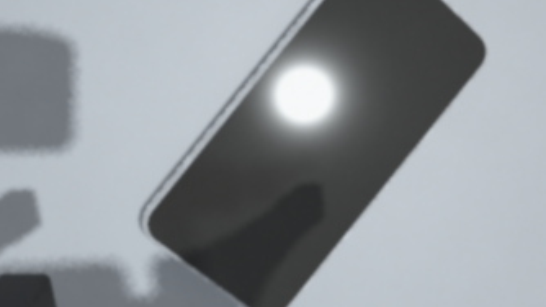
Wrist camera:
Work out which of the surface at (327, 147) and the surface at (492, 271) is closer to the camera.
Answer: surface at (327, 147)
does the camera sit more than 0.1 m from the phone at (317, 133)
Answer: Yes
Not the pixel distance, the real one: how far is the surface at (360, 141) from the phone at (317, 133), in metres? Leave out the unit.
Answer: 0.018
At what distance from the camera does the surface at (515, 10) appear, in metres? Leave out the unit.
Answer: 0.203
So how far away from us is the surface at (375, 255) in this picture, in metres? Leave out the unit.
Answer: 0.205
How far off is the surface at (360, 141) from whoever took this picture, in metres? Leave out the unit.
Answer: 0.189
